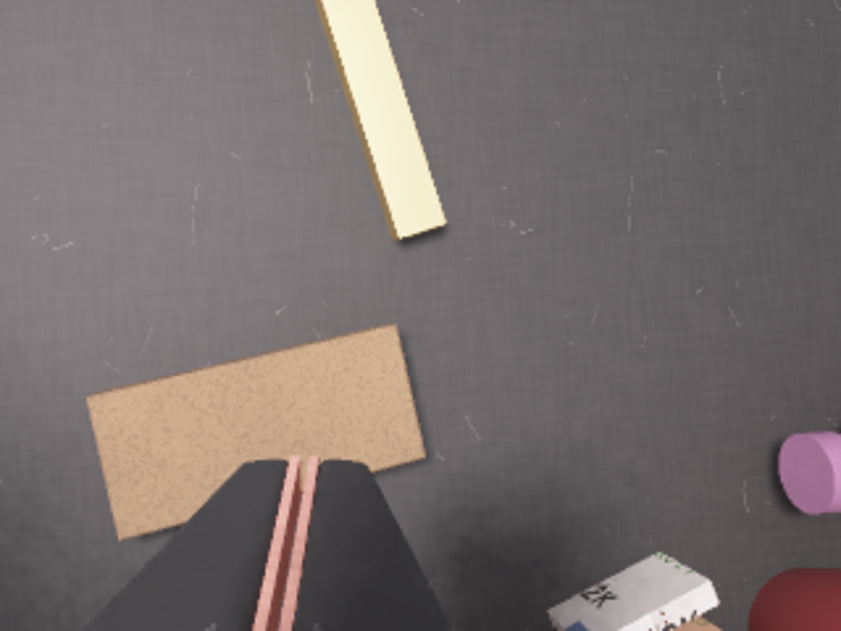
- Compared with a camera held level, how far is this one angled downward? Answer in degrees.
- 77 deg
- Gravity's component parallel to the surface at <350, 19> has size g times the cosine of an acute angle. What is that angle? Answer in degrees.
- 90 deg
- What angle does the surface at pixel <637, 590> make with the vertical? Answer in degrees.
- 0 deg
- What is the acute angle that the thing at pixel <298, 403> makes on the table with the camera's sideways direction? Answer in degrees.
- 13 deg
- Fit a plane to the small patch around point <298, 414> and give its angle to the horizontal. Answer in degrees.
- 0 deg
